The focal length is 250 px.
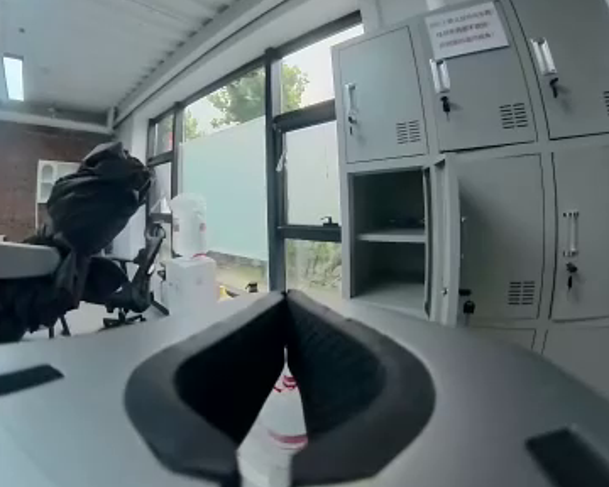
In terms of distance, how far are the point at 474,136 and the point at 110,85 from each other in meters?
3.928

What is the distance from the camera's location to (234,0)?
4.444ft

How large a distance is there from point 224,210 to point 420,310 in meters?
2.012

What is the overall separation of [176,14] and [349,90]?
194.8 centimetres

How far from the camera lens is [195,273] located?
5.784 feet

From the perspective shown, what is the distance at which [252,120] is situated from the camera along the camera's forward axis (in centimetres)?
196.3

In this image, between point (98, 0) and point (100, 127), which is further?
point (100, 127)

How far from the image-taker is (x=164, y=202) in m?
3.117

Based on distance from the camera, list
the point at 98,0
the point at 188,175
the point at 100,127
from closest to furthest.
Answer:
the point at 98,0 → the point at 188,175 → the point at 100,127

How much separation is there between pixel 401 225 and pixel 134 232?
354.9cm

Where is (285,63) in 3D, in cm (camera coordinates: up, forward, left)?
(143.9, 171.2, 14.5)

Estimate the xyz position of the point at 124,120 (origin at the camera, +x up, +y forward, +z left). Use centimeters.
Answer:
(178.8, 315.1, 287.7)

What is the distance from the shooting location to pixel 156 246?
2091 mm

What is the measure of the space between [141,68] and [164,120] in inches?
33.88

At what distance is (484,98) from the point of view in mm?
519

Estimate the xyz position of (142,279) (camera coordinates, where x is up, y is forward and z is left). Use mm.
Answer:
(-373, 2019, 1365)

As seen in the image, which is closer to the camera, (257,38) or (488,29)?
(488,29)

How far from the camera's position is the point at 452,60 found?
530mm

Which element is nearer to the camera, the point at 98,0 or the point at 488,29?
the point at 488,29

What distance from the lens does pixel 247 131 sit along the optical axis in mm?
2019

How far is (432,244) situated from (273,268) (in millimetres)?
1431

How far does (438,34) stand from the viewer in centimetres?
52.3

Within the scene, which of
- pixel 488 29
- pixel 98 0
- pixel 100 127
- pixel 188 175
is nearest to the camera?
pixel 488 29
